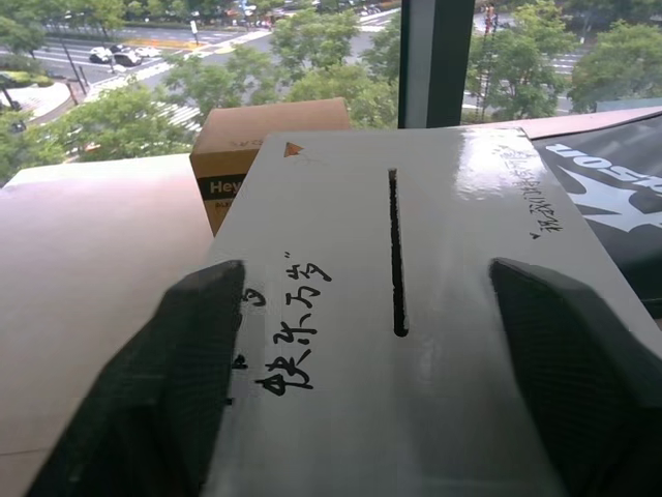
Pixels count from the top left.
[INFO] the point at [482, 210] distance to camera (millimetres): 135
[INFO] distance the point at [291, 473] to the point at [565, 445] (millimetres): 49
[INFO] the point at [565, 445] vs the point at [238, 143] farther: point at [238, 143]
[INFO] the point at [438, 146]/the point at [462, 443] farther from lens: point at [438, 146]
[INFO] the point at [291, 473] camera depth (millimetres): 76
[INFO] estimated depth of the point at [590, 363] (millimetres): 66
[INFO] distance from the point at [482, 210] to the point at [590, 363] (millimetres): 77
